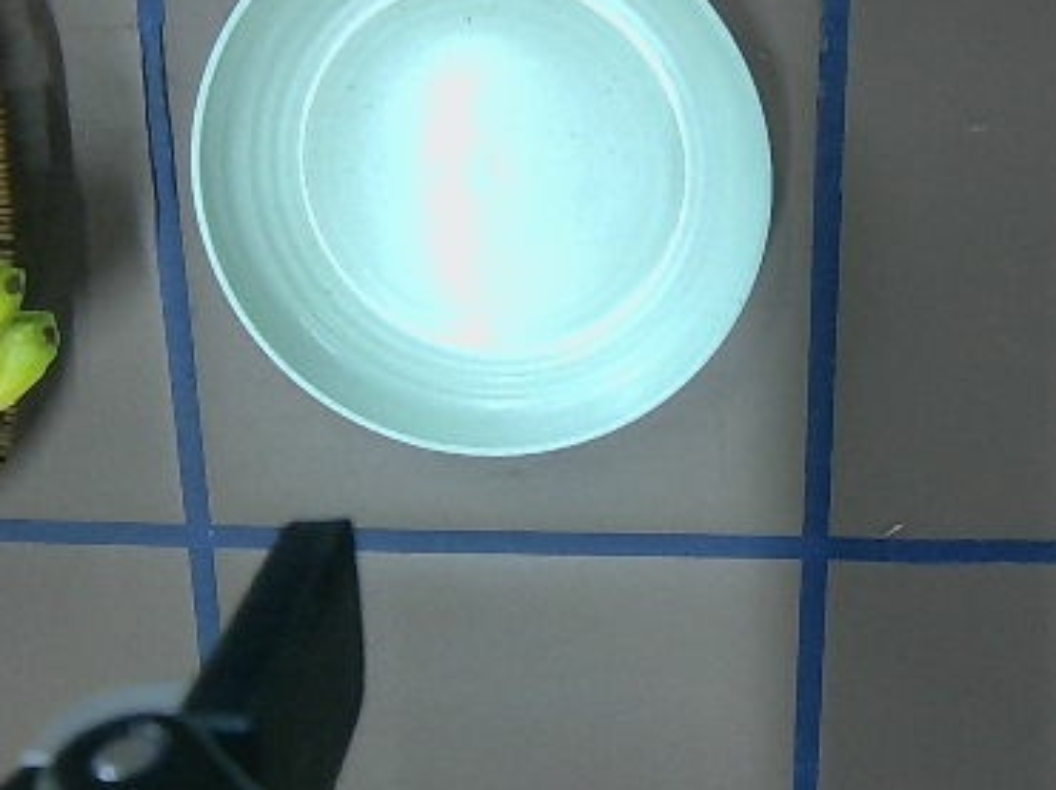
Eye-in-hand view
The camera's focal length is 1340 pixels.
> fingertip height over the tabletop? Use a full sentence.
The tool tip's height over the tabletop is 31.7 centimeters.
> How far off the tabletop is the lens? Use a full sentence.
The camera is 46.1 centimeters above the tabletop.
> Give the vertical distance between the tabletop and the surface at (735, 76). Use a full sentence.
The surface at (735, 76) is 1.6 centimeters above the tabletop.
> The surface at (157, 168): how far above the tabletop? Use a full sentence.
Measured up from the tabletop, the surface at (157, 168) is at 0.0 centimeters.
